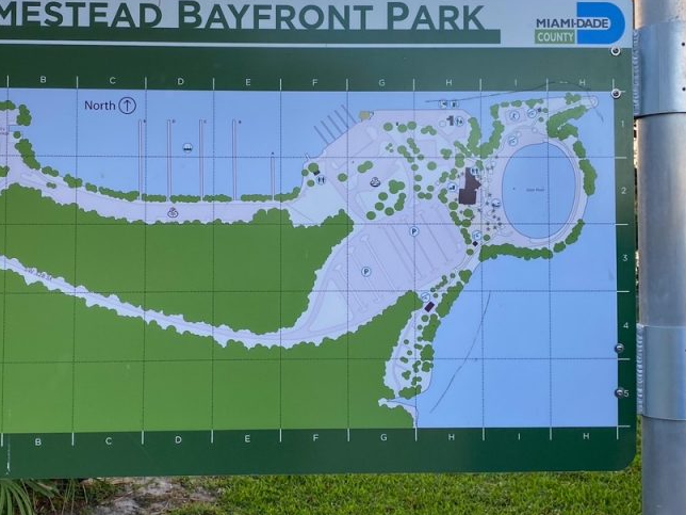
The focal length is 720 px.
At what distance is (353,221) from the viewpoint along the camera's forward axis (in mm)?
2072

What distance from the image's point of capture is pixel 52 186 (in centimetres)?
195

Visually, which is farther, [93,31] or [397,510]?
[397,510]

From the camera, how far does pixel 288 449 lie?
2.04 metres

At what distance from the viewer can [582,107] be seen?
2.16 meters

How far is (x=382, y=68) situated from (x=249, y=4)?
0.43m

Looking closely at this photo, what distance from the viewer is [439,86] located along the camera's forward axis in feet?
6.91

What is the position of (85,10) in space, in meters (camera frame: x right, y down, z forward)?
(-0.73, -0.70, 1.97)

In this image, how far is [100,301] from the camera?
1.96 meters

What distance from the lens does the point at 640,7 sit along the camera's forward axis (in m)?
2.07

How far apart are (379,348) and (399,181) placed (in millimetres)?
480

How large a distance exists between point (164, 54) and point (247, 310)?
30.2 inches

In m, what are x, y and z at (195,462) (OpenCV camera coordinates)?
(-0.41, 0.57, 1.99)

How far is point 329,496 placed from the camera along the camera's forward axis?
5394mm

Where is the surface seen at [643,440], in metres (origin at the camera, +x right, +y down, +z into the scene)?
(0.81, 0.50, 2.06)

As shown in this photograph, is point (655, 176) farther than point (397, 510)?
No

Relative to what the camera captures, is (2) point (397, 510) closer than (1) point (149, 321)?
No

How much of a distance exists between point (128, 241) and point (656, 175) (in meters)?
1.44

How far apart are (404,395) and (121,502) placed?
12.6ft

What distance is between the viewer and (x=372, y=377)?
6.79 ft

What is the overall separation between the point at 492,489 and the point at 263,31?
15.1ft
